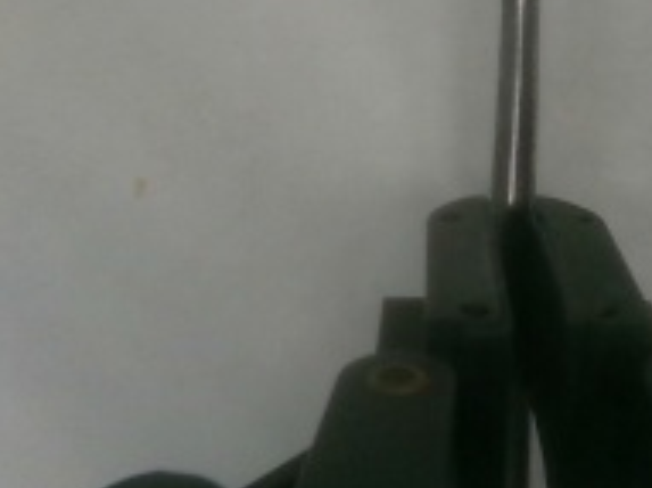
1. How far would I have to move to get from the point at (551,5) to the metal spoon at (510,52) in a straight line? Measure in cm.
1.0 cm
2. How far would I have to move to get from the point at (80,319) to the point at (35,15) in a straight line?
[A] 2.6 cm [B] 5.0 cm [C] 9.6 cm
B
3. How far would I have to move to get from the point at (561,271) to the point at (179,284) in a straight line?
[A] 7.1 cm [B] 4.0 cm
A
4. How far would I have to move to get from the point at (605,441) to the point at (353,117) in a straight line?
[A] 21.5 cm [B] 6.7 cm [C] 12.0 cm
B
